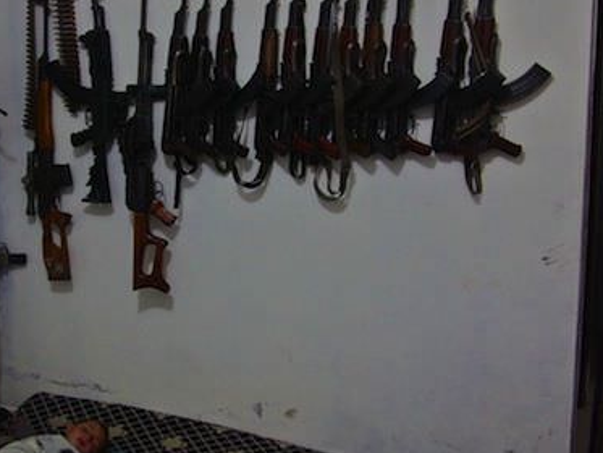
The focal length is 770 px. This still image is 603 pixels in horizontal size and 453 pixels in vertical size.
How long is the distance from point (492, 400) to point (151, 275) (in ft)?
3.91

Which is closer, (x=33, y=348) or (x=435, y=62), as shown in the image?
(x=435, y=62)

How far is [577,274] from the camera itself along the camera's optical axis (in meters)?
2.29

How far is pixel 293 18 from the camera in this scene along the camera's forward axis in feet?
7.93

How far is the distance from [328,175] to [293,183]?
0.12m

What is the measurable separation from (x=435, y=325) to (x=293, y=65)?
92 centimetres

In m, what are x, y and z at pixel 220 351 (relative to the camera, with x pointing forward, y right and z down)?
(2.71, -0.29, 0.44)

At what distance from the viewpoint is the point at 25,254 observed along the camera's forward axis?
2859 millimetres

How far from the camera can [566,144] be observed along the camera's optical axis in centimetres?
225

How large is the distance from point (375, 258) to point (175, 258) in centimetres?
71

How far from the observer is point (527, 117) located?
7.45 ft

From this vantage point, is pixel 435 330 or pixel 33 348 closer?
pixel 435 330

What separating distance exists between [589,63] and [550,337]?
0.79 meters

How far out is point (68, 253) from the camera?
9.21ft

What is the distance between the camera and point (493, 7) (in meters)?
2.26

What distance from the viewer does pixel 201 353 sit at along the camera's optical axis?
8.97 feet

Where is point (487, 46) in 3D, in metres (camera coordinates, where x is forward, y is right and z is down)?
(2.25, 0.52, -0.51)

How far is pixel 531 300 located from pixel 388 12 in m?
0.95

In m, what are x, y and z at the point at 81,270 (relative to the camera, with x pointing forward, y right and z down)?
(2.82, -0.82, 0.16)

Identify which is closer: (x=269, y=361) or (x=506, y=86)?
(x=506, y=86)

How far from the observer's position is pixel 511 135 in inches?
90.2
